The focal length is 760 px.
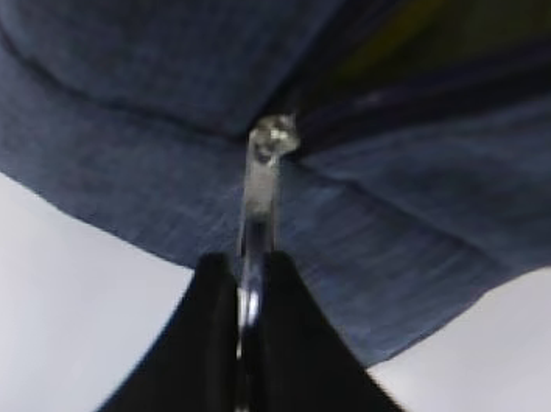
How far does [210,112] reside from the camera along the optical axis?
0.120 metres

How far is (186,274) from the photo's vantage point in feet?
0.730

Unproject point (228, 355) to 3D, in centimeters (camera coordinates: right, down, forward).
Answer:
(-0.6, 1.8, 9.3)

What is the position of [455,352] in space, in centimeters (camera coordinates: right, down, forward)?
(5.0, 4.1, 22.0)

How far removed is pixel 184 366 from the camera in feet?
0.288

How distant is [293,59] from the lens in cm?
10.4

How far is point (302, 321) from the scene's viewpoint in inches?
3.85

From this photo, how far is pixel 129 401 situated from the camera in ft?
0.266

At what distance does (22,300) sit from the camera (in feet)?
0.715

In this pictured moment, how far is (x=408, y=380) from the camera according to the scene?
21.7 cm

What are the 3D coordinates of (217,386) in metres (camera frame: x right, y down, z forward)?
(-0.006, 0.019, 0.084)

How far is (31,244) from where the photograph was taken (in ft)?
0.729
